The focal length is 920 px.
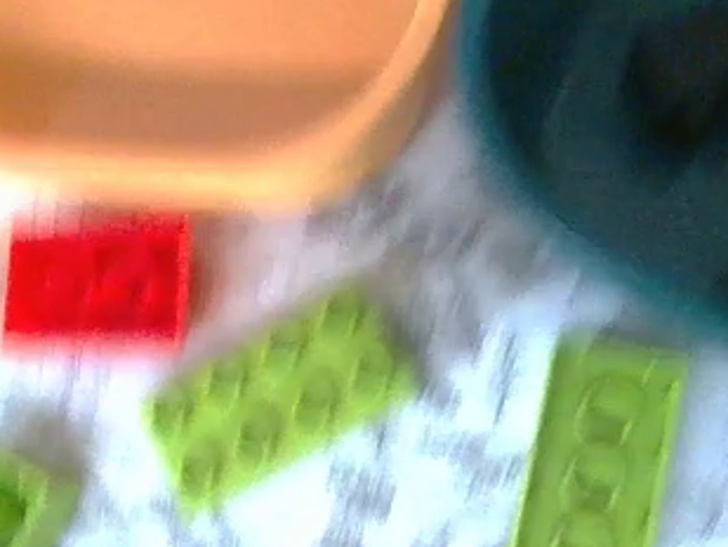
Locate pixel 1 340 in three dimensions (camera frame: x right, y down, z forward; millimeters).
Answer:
(-102, 19, 258)

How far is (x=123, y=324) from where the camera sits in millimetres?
231

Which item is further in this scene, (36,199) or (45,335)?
(36,199)

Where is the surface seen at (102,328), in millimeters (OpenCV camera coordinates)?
(-66, 14, 232)

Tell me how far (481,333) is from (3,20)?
16.8 centimetres

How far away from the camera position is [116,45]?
0.879 feet

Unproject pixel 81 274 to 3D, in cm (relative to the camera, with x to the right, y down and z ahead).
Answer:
(-7.2, 0.0, 23.6)

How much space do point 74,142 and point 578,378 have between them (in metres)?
0.154

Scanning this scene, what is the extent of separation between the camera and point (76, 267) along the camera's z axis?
236 mm

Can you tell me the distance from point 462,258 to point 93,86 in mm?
118

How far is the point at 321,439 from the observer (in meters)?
0.219

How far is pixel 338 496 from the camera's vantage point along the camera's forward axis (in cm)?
23.5

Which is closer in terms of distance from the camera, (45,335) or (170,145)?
(45,335)

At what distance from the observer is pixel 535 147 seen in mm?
239

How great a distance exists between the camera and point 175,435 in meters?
0.224

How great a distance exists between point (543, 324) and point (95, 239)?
117 mm

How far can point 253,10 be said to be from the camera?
10.39 inches

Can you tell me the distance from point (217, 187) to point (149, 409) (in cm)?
6.5

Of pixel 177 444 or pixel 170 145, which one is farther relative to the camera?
pixel 170 145

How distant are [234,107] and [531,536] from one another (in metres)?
0.139

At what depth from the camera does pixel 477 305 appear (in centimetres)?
24.0

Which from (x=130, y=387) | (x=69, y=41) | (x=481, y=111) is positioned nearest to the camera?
(x=481, y=111)

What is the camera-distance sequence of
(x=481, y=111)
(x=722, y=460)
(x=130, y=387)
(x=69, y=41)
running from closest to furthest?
(x=481, y=111), (x=722, y=460), (x=130, y=387), (x=69, y=41)
